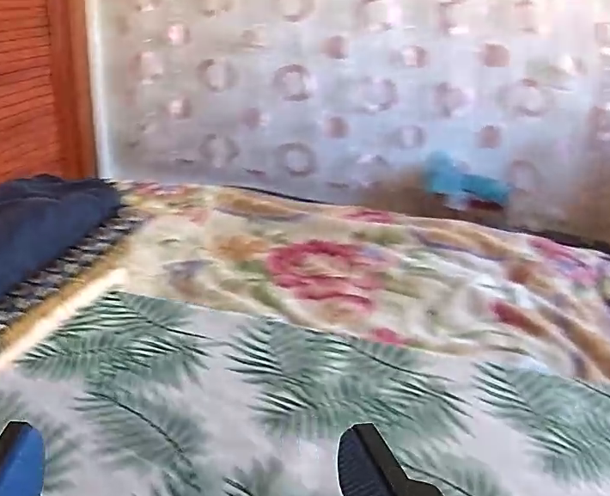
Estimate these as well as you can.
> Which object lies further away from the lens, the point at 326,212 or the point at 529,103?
The point at 529,103.
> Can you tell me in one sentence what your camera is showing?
It shows a bed-like surface spread with patterned fabrics, with more folded cloth on the left, a pale patterned backdrop behind it and reddish-brown slatted wood at the upper left.
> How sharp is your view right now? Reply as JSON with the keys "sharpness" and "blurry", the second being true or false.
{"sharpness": "low", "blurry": true}
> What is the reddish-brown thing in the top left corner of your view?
Slatted wooden panel
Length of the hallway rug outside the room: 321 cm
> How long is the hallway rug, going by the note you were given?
The hallway rug is 321 cm long.
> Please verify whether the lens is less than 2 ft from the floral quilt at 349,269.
No.
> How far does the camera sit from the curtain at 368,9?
6.1 ft.
